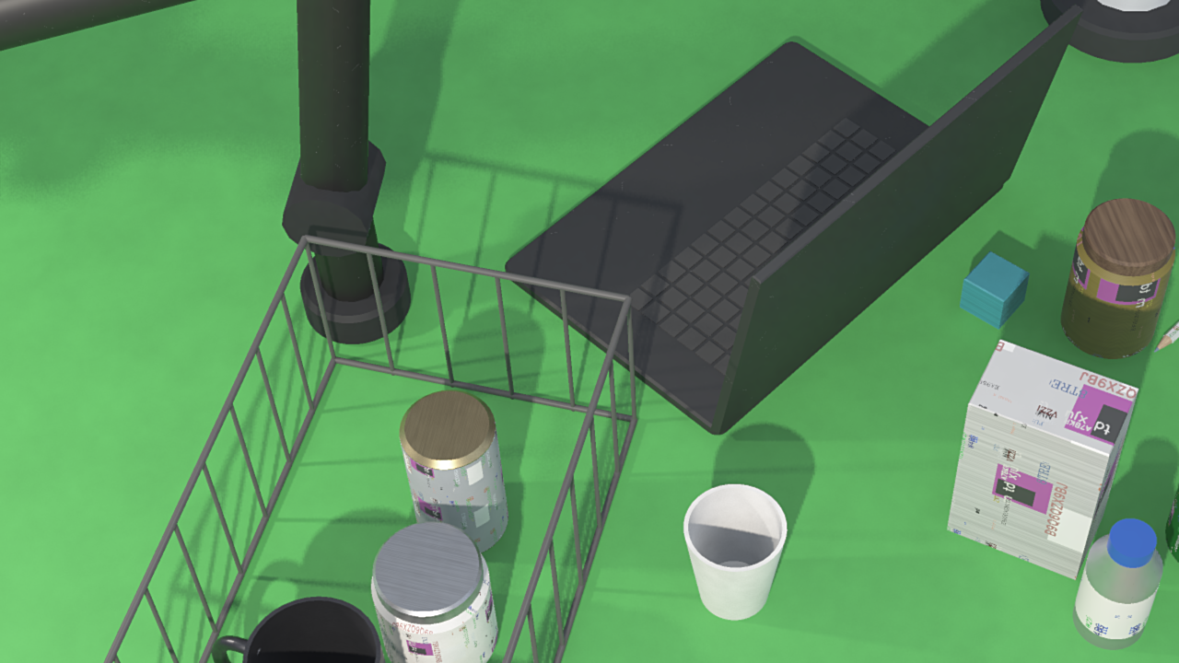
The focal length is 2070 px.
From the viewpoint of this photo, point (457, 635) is one hundred thirty-eight centimetres away.
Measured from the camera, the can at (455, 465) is one hundred forty centimetres away.
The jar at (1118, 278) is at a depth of one hundred fifty centimetres.
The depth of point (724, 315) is one hundred sixty centimetres.
